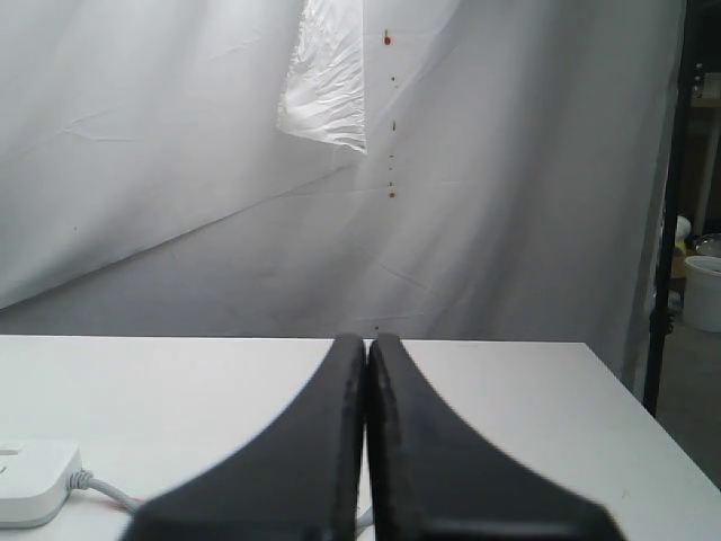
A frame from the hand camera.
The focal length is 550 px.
> fingertips to the power strip, forward component along the gripper's pointing direction only? I need it in cm.
22.9cm.
> how much left or right till im lined up with the power strip
I need it in cm.
Left 23.4cm.
> Teleop check: in the wrist view, should I jog up or down to line up with the power strip, and how far? I need it in cm.
Down 21.9cm.
